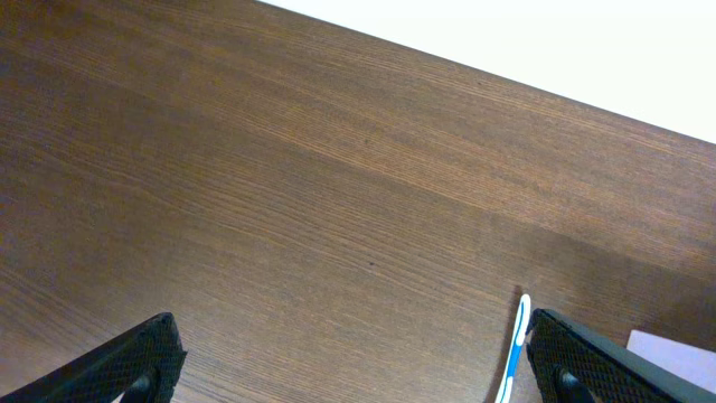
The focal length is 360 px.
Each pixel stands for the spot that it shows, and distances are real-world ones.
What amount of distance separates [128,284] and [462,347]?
34.5 centimetres

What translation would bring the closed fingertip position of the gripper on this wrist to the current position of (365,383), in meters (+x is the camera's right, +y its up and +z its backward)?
(0.007, -0.144, -0.260)

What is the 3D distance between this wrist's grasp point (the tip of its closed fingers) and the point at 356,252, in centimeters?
28.0

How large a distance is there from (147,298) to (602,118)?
520 mm

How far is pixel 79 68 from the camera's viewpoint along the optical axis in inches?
15.95

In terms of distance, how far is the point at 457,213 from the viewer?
0.38m

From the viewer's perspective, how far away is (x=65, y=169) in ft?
1.27

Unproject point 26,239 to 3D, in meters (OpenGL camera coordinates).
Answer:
(-0.348, -0.038, -0.376)

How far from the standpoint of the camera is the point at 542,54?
1.261 ft

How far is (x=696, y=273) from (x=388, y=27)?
0.41 meters

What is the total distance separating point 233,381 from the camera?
0.36 meters

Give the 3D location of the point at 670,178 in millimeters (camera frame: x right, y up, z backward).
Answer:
(334, 25, -385)

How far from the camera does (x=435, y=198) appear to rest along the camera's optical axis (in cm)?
38.2

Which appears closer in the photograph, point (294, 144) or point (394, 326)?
point (394, 326)

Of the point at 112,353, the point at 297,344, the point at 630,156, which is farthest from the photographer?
the point at 630,156

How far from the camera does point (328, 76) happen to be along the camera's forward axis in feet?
1.32

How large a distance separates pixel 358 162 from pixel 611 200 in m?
0.27

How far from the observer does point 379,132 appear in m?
0.39

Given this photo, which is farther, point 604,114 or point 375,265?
point 604,114

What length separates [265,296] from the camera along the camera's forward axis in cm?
36.8

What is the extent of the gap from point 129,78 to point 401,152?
315mm

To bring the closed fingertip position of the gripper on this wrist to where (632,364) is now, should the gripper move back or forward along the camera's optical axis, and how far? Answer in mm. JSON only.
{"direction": "back", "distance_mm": 31}

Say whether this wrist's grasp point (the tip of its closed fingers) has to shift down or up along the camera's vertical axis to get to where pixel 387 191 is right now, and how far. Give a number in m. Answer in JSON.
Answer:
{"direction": "up", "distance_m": 0.045}

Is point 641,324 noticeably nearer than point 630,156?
Yes

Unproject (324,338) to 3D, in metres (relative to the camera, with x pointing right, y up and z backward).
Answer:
(-0.034, -0.136, -0.362)

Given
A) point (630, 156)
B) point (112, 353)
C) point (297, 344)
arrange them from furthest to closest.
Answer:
point (630, 156) → point (297, 344) → point (112, 353)

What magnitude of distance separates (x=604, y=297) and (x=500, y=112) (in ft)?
0.72
